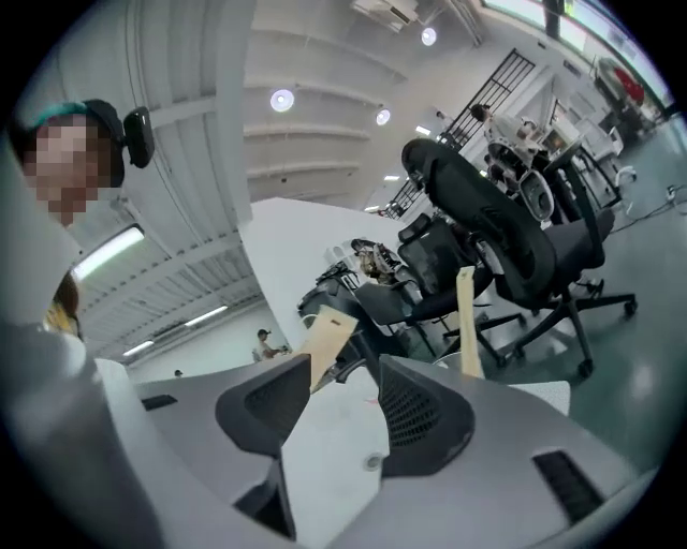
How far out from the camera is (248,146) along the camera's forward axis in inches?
134.89

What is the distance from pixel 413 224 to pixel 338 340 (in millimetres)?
1539

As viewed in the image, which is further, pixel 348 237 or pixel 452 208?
pixel 348 237

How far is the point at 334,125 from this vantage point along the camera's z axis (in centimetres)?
415.8

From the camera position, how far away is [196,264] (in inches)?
87.82

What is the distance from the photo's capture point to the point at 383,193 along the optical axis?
6356mm

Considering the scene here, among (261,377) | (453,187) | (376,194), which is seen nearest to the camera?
(261,377)

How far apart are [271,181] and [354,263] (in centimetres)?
435.4

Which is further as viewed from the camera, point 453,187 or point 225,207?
point 225,207

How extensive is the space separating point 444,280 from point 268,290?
178.5 cm

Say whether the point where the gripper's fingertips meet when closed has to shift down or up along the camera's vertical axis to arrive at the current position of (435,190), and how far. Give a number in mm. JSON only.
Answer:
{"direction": "up", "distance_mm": 447}

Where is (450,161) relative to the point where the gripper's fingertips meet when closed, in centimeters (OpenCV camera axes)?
(34.1, -41.7, 29.2)

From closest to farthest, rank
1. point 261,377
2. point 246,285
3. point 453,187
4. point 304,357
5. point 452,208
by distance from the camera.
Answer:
point 261,377
point 304,357
point 453,187
point 452,208
point 246,285

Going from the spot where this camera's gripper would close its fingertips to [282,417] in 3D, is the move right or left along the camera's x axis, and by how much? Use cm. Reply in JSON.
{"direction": "left", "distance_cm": 2.9}

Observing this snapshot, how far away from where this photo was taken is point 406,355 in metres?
1.421

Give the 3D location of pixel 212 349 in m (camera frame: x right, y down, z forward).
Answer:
(-3.741, 2.069, 3.583)

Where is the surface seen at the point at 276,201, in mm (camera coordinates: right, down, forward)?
(-1463, -1598, 3138)

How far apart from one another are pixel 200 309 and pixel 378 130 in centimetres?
785.0

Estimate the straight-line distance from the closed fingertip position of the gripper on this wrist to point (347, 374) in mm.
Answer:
269

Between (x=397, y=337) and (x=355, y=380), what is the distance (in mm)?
1109

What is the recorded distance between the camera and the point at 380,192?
6423mm

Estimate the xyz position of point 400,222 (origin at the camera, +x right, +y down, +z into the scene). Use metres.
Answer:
(1.510, -1.438, 4.133)

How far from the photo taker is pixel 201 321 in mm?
3514

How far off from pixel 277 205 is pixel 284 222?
55.0 cm

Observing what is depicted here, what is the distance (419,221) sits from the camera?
53.89 inches

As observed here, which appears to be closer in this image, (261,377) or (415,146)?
(261,377)

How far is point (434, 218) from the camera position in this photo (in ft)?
4.131
